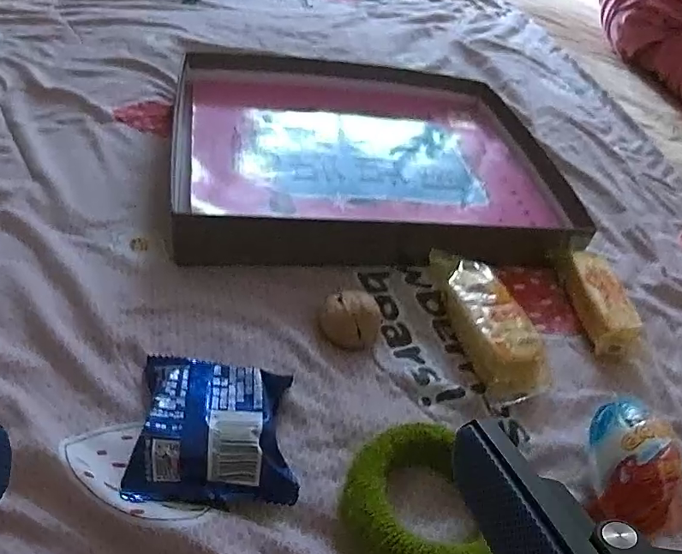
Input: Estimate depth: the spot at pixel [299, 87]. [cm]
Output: 47.5 cm.
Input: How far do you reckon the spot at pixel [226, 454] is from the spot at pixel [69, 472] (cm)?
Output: 6.6 cm.
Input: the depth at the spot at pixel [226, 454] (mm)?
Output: 199 mm.
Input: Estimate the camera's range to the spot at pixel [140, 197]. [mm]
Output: 334 mm.
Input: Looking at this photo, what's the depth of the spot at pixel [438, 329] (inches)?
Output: 12.2 in.
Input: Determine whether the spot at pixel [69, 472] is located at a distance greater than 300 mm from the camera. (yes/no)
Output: No.
